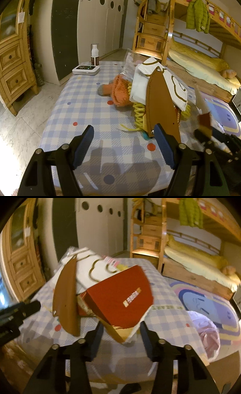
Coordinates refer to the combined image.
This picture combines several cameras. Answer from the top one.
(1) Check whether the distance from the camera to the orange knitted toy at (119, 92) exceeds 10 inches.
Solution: no
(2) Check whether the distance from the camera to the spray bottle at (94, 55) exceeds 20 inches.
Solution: no
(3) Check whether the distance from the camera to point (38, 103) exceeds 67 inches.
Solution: no
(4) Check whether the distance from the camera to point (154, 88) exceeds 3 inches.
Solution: yes
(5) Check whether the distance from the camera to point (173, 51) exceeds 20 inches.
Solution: yes
